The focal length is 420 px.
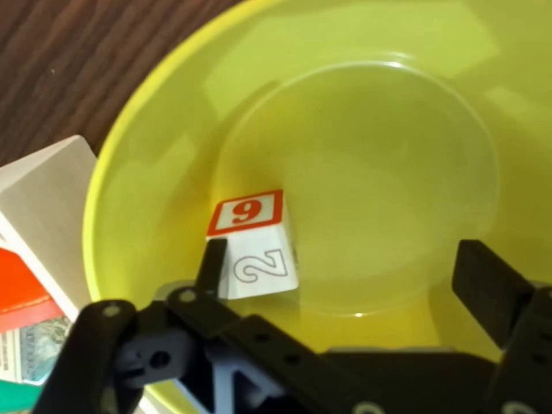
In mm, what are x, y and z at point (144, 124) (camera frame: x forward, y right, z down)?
(108, -34, -21)

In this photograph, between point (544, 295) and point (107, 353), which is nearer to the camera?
point (107, 353)

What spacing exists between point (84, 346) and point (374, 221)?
0.425ft

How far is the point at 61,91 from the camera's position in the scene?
0.167 metres

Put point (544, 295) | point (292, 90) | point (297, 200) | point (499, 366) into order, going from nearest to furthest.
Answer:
point (499, 366) → point (544, 295) → point (292, 90) → point (297, 200)

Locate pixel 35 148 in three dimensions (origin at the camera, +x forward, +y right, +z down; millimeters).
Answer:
(178, -103, -25)

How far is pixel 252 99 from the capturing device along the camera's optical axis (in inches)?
6.17

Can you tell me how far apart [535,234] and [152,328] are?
0.141m

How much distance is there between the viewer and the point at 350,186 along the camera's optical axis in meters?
0.178

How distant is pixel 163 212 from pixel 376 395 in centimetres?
9.9

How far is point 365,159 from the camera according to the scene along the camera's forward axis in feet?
0.565

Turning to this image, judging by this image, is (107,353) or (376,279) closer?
(107,353)

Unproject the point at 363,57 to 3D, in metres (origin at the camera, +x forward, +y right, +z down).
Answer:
(0.150, 0.031, -0.053)

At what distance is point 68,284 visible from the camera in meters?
0.138

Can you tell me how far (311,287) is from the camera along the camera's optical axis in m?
0.203

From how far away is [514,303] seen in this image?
126mm

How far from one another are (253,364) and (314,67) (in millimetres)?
109

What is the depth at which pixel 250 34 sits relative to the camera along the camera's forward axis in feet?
0.332

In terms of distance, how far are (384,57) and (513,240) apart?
0.294 ft

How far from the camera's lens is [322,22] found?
0.110 m

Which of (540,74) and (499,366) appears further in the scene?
(540,74)

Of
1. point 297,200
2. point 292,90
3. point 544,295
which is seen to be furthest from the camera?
point 297,200

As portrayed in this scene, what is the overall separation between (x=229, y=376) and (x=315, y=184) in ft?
0.328
